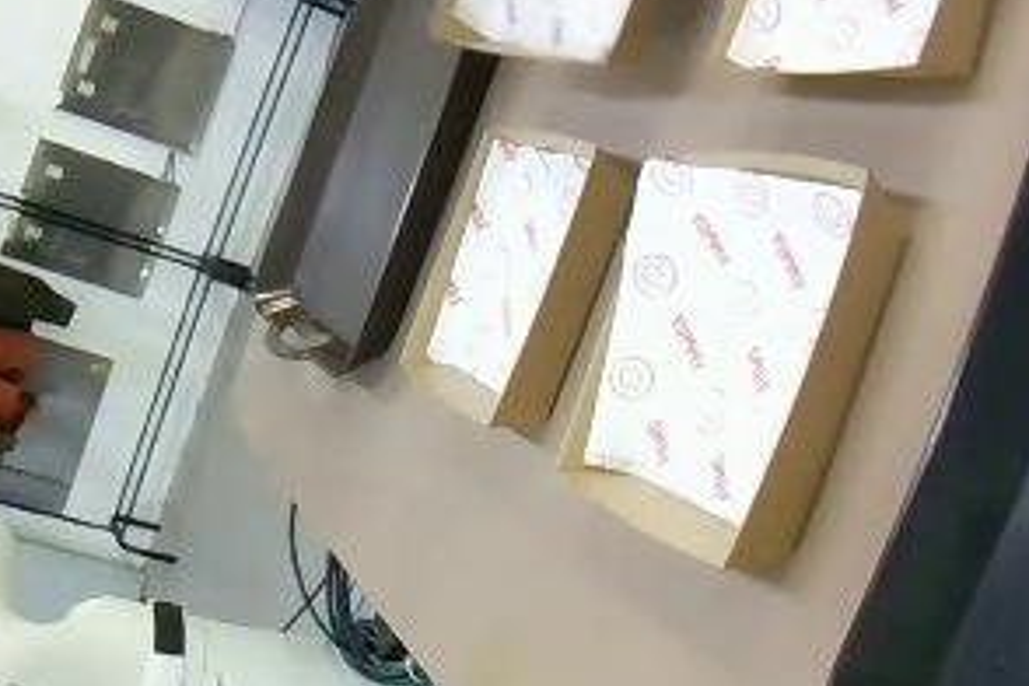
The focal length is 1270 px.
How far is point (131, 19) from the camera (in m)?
4.038
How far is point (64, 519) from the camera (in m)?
4.321
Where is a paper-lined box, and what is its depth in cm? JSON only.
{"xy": [761, 257], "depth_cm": 46.5}
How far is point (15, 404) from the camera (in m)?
4.067
